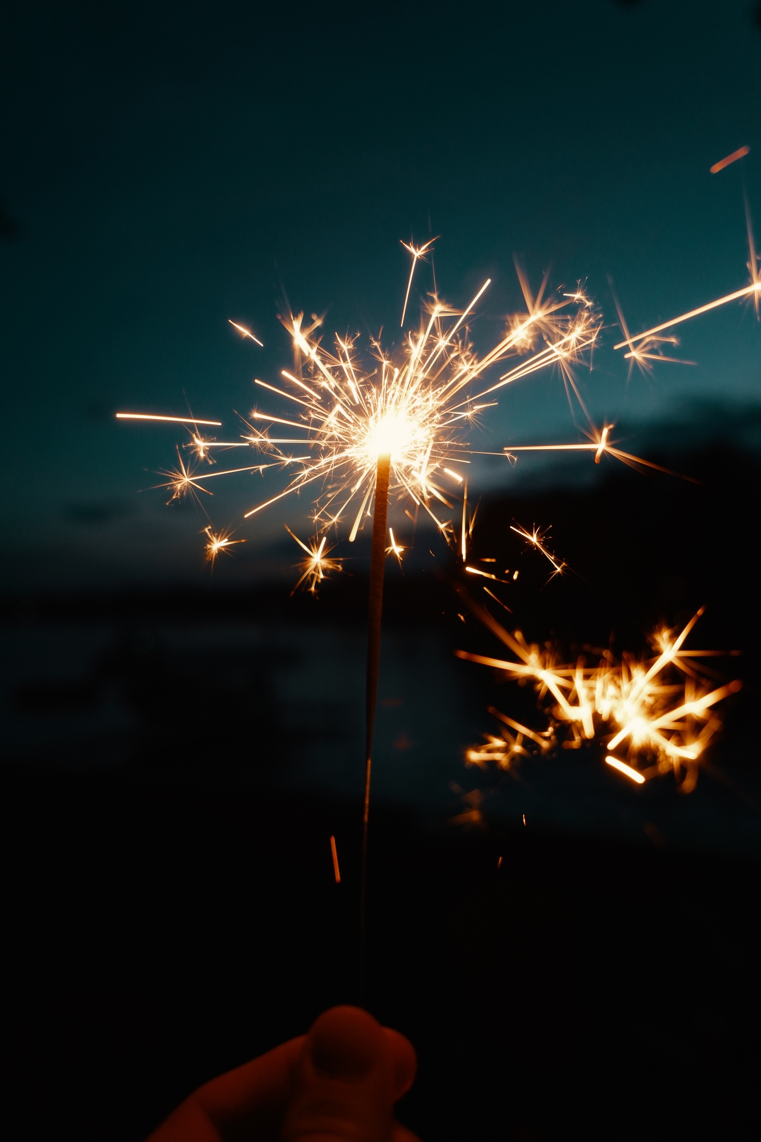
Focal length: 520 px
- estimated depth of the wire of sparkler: 125 mm
